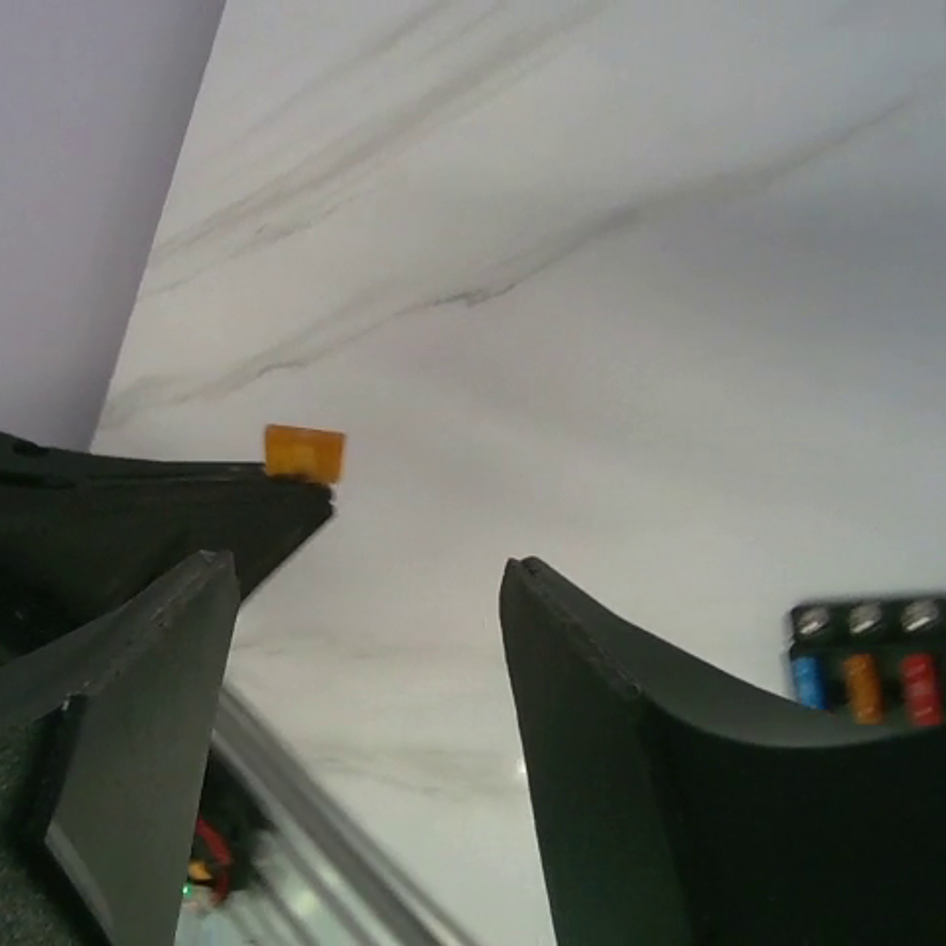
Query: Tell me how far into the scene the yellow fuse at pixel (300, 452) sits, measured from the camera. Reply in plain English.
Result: The z-distance from the camera to the yellow fuse at pixel (300, 452) is 18.2 centimeters.
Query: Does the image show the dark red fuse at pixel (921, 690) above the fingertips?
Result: No.
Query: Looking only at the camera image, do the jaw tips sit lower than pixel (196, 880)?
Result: No.
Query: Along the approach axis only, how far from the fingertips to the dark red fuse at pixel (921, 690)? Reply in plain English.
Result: Looking down the gripper's axis, the fingertips are behind the dark red fuse at pixel (921, 690) by 1.1 centimeters.
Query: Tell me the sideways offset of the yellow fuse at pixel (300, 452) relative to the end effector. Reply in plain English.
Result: The sideways correction needed to align the end effector with the yellow fuse at pixel (300, 452) is 1.4 centimeters left.
